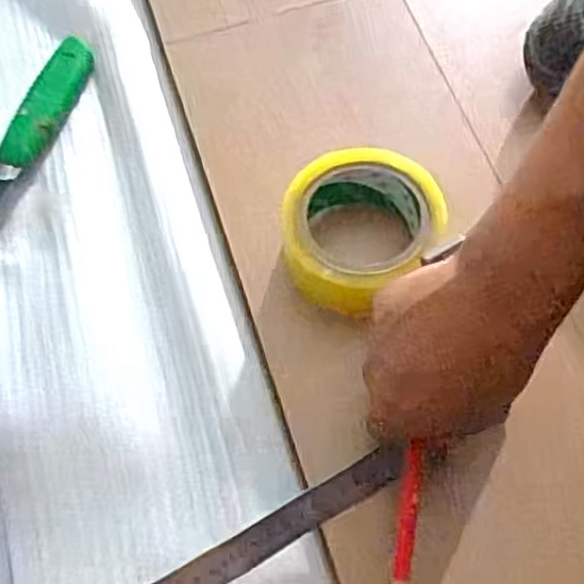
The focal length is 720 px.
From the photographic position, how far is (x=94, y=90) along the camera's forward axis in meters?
0.584

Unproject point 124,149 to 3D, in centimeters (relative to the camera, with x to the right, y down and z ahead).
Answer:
(-12.9, -11.0, 56.8)

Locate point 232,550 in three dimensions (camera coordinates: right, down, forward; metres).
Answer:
(-0.034, 0.149, 0.404)

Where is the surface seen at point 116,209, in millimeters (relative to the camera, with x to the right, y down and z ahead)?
(-130, -61, 538)

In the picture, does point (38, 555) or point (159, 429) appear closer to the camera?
point (38, 555)

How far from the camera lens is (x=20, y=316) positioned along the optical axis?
0.504 metres

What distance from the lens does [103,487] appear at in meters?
0.454

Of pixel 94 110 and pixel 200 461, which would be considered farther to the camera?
pixel 94 110

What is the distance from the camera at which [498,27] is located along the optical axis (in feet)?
2.065

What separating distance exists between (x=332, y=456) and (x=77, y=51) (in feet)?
1.232

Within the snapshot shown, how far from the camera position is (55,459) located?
0.459 meters

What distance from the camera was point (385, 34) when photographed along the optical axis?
2.015 feet

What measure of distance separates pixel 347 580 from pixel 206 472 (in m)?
0.111

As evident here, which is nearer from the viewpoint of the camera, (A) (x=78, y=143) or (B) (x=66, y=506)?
(B) (x=66, y=506)

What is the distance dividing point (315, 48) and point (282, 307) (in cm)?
24.5

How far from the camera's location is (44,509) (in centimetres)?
44.2

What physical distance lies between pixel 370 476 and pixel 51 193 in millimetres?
310

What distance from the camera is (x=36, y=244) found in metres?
0.526

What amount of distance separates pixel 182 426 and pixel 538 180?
10.74 inches

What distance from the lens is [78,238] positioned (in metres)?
0.532

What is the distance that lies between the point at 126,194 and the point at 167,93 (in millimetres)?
105

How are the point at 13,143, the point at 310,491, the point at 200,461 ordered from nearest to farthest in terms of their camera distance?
the point at 310,491 → the point at 200,461 → the point at 13,143

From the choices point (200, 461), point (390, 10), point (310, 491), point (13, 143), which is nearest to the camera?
point (310, 491)
